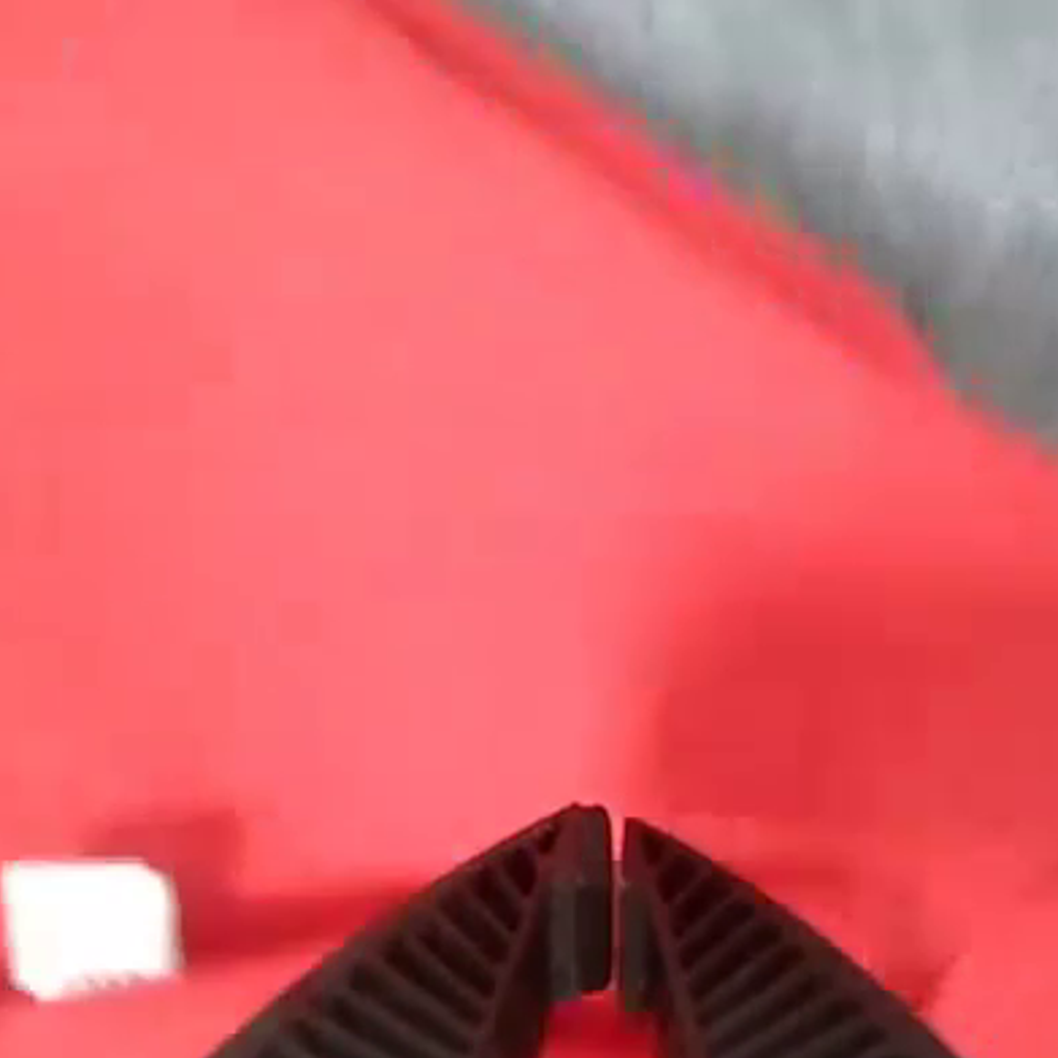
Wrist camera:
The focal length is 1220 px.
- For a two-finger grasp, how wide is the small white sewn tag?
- 25 mm
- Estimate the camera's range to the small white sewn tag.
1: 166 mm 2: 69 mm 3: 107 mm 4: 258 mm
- 1
